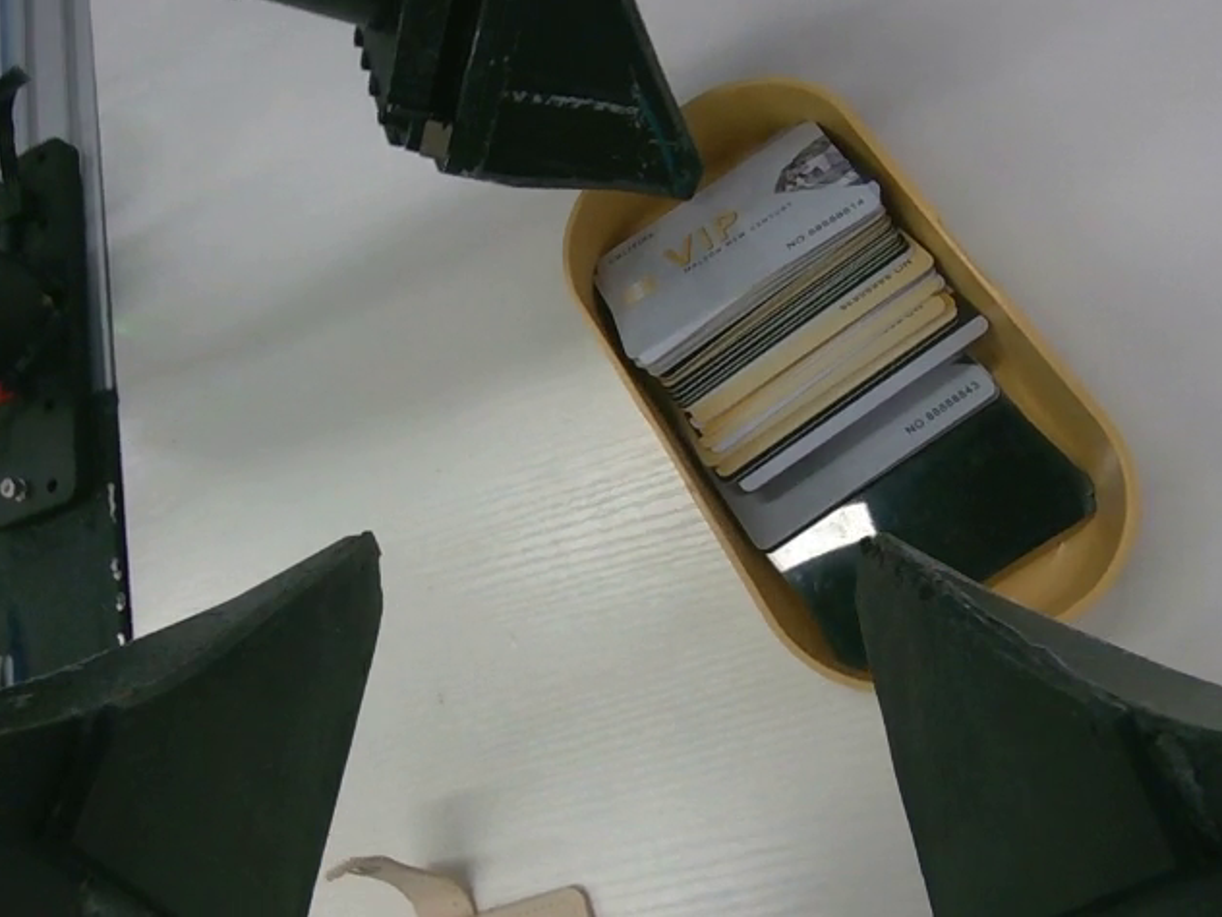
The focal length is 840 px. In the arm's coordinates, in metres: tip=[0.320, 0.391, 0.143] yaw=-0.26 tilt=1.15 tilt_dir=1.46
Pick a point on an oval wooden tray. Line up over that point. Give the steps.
Oval wooden tray: pixel (1058, 579)
Spot straight below the gripper: (746, 598)
Error right in the picture: about 0.091 m
Error up in the picture: about 0.003 m
Picture right, in the arm's axes = (cos(yaw), sin(yaw)) = (cos(-0.26), sin(-0.26)) = (0.966, -0.257)
Picture up, in the arm's axes = (-sin(yaw), cos(yaw)) = (0.257, 0.966)
Move = error right * picture right + error up * picture up = 0.091 * (0.966, -0.257) + 0.003 * (0.257, 0.966) = (0.089, -0.020) m
New position = tip + move = (0.320, 0.391) + (0.089, -0.020) = (0.409, 0.371) m
Length of the move = sqrt(0.089^2 + (-0.020)^2) = 0.091 m
Lined up before moving (within 0.02 m)? 0.091 >= 0.02, so no
